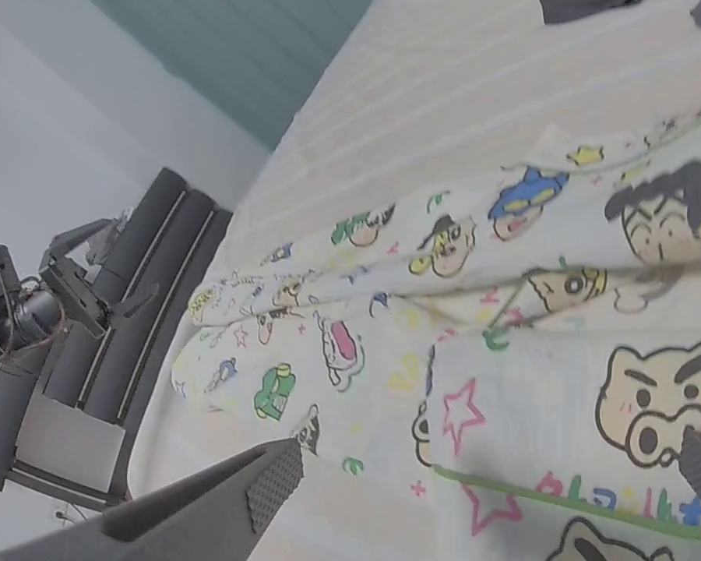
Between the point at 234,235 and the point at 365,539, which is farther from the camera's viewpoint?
the point at 234,235

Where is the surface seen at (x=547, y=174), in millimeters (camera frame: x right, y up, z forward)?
(107, 59, 199)

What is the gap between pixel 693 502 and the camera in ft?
0.245

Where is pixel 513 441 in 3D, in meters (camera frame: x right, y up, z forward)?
(0.053, -0.057, 0.126)

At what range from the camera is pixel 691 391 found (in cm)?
8.8

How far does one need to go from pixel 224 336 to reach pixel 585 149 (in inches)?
14.76

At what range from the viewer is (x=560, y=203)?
0.554ft

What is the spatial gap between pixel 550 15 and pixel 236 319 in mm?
433

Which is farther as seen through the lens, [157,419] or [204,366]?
[157,419]

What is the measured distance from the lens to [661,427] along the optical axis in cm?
9.2

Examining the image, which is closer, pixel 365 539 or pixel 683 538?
pixel 683 538

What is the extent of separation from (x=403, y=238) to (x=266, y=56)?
196.4cm

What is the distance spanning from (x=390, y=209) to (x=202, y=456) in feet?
0.976

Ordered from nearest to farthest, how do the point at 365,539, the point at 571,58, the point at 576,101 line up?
1. the point at 365,539
2. the point at 576,101
3. the point at 571,58

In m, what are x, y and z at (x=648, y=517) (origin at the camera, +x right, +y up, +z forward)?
(0.078, -0.071, 0.084)

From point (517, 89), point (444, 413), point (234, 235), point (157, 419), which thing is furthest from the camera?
point (234, 235)

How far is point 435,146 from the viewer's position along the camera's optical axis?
1.133 ft

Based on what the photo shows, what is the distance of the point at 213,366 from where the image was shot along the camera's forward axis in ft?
1.436

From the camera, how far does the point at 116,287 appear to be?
1.819 metres

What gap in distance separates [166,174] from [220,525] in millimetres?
2240

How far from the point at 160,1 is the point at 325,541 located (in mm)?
2284

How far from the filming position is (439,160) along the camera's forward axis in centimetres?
32.8

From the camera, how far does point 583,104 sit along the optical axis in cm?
22.7
